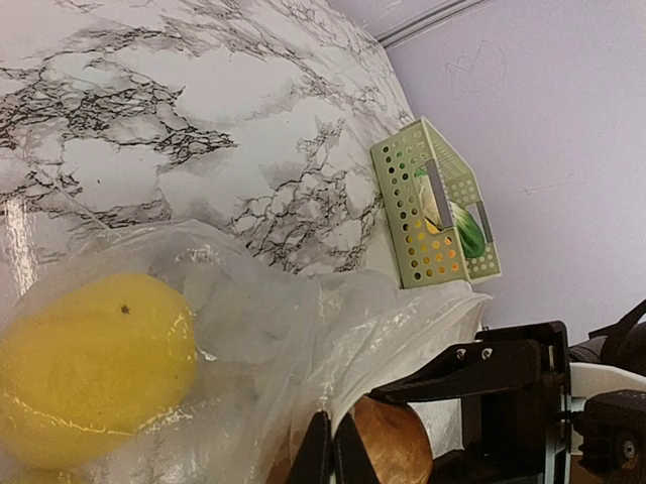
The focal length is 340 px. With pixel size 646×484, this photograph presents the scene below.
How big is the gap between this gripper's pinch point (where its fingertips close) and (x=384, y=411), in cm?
4.0

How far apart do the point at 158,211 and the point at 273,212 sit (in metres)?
0.09

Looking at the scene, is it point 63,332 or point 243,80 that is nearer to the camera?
point 63,332

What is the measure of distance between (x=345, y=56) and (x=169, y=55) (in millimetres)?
345

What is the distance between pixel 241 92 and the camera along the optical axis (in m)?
0.25

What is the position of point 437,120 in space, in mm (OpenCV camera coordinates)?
(243, -289, 705)

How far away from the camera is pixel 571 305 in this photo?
2.008 ft

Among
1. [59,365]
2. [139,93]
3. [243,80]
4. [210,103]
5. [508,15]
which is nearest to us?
[59,365]

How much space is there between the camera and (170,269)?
0.16m

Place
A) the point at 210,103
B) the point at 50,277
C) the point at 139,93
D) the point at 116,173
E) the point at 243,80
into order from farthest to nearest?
the point at 243,80, the point at 210,103, the point at 139,93, the point at 116,173, the point at 50,277

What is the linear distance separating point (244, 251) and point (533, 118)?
677mm

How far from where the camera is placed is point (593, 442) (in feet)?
0.32

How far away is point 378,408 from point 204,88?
0.23 meters

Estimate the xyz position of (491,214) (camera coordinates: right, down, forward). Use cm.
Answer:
(35.2, -7.5, 68.4)

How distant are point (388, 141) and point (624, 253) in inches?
22.84

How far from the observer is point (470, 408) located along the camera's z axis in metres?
0.18

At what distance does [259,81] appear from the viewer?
27.5 cm

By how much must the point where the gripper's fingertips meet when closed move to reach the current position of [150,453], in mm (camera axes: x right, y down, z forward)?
(-80, 37, 25)

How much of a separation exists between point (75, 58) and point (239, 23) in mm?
185

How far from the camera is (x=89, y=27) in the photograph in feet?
0.48

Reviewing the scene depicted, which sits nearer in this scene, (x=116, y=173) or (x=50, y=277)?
(x=50, y=277)

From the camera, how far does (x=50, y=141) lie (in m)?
0.12

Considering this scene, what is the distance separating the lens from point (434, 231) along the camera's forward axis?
37.0 centimetres

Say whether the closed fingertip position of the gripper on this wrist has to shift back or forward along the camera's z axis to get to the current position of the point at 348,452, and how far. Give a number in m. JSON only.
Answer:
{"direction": "back", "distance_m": 0.024}

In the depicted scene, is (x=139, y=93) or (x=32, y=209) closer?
(x=32, y=209)

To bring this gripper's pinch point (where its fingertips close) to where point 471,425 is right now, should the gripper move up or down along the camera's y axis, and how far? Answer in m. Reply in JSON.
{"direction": "down", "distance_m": 0.052}

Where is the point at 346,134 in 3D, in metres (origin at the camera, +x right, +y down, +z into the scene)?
(0.020, -0.135, 0.386)
